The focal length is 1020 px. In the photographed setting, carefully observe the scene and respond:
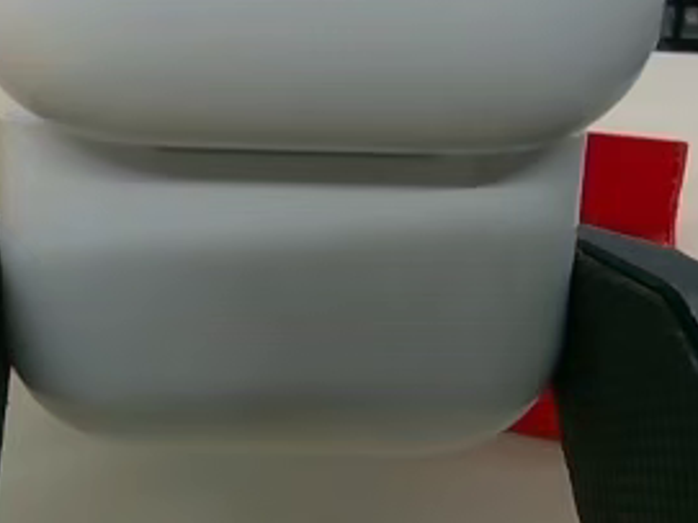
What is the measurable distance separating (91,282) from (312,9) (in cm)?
2.8

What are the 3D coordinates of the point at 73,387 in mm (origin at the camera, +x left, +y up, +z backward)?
(23, -11, -83)

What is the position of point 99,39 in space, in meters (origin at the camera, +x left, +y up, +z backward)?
(0.018, 0.016, -0.072)

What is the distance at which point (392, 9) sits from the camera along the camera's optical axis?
7.3 cm

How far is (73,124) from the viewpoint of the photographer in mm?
76

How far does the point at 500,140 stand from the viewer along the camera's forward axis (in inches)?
3.13

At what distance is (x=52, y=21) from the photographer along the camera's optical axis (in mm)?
72

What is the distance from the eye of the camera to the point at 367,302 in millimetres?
83

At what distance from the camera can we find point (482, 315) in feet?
0.278

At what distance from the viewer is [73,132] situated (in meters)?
0.078

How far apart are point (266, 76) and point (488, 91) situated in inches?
0.64

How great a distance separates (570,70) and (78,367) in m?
0.045

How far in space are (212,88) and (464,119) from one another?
1.9cm

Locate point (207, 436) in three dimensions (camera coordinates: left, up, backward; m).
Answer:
(0.012, -0.015, -0.087)

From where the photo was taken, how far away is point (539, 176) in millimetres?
84

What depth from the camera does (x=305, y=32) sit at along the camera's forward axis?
72mm

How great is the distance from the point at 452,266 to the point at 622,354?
0.015 m
